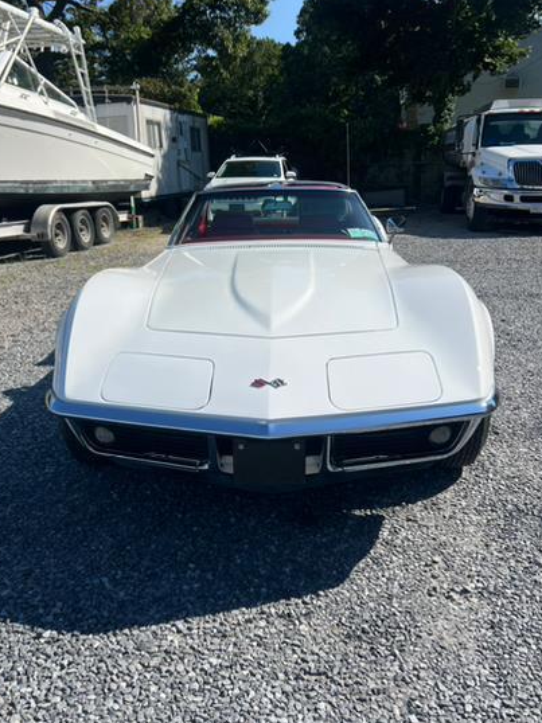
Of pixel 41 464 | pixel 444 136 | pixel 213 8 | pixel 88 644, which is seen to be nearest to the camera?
pixel 88 644

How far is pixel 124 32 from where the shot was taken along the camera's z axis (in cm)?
2130

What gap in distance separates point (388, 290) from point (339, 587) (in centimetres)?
142

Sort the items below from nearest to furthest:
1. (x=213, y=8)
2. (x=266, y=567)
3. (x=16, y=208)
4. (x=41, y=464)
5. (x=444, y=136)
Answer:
(x=266, y=567) → (x=41, y=464) → (x=16, y=208) → (x=444, y=136) → (x=213, y=8)

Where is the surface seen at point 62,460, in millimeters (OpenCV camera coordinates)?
(-1106, 522, 3215)

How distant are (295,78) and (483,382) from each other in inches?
764

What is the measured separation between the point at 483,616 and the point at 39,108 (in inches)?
378

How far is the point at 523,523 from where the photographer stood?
105 inches

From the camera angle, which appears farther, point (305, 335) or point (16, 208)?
point (16, 208)

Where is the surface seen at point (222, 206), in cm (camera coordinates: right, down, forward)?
(-34, -109, 421)

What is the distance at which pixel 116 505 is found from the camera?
2.80m

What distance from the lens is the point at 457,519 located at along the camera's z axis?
2.71 meters

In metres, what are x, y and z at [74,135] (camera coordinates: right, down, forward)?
(-3.38, -3.90, 10.18)

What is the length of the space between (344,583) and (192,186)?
1722 cm

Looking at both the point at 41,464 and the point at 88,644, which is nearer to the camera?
the point at 88,644

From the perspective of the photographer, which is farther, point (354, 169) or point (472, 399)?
point (354, 169)

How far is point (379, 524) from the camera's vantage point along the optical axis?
8.78 feet

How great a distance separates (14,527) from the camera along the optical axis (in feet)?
8.68

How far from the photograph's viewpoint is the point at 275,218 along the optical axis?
409 cm

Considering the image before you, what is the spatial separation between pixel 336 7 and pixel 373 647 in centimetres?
1844

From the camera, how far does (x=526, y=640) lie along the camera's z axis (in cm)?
205

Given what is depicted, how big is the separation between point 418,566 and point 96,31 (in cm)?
2445

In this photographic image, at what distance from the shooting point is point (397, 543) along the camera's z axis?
2561mm
